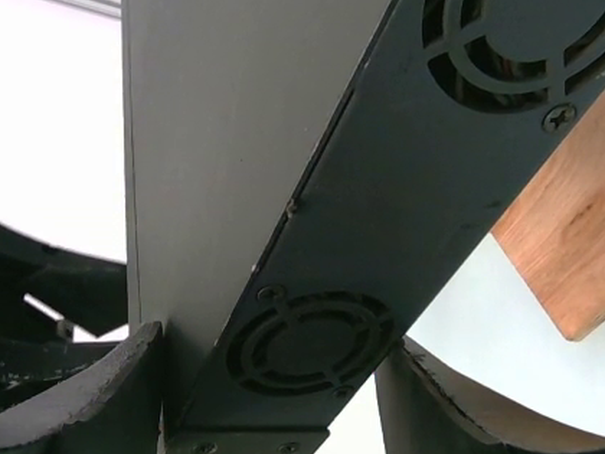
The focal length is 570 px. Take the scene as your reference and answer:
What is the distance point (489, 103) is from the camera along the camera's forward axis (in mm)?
89

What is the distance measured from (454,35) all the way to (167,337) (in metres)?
0.10

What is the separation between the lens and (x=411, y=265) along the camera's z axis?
4.31 inches

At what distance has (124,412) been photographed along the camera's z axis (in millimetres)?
101

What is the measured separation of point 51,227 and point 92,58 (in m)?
0.29

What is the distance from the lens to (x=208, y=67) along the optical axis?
5.87 inches

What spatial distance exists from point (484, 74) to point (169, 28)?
160 millimetres

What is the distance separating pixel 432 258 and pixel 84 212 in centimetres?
90.0

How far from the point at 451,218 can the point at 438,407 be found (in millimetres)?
33

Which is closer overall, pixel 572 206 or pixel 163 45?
pixel 163 45

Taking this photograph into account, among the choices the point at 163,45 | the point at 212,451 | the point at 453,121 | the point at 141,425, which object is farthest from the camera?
the point at 163,45

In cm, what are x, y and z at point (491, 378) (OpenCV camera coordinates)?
(15.1, 12.1, 45.2)

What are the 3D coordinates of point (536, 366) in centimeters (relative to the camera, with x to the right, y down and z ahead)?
(17.1, 10.2, 41.7)

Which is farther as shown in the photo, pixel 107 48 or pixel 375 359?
pixel 107 48

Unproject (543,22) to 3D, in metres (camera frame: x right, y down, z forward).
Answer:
(0.034, -0.028, 0.080)

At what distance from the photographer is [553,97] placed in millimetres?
89

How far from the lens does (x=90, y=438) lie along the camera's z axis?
0.08 metres

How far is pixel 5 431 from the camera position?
73mm

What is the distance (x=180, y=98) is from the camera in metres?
0.17

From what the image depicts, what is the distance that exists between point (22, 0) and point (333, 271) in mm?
971

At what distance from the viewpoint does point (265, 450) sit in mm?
148

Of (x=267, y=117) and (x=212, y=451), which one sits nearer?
(x=267, y=117)

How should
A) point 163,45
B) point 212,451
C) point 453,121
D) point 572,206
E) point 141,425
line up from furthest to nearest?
point 572,206, point 163,45, point 212,451, point 141,425, point 453,121
